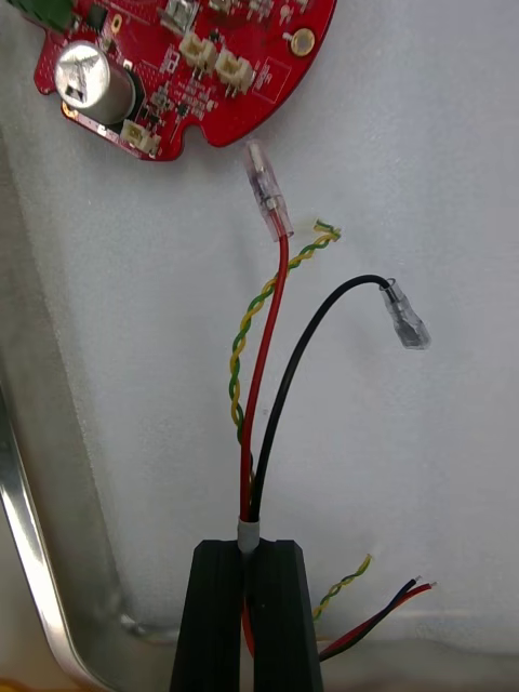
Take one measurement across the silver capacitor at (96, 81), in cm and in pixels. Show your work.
Actual span: about 1.6 cm
Edges: (75, 109), (113, 60)
Apparent span = sqrt((113 - 75)^2 + (109 - 60)^2) = 62 px
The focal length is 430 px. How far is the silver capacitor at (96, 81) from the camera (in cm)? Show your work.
Distance from the camera = focal length * actual span / apparent span = 430 * 1.6 / 62 = 11.1 cm
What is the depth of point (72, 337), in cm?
15.5
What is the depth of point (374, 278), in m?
0.139
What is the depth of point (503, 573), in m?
0.168
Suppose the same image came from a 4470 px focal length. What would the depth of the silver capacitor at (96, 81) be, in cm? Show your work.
Distance from the camera = focal length * actual span / apparent span = 4470 * 1.6 / 62 = 115.4 cm
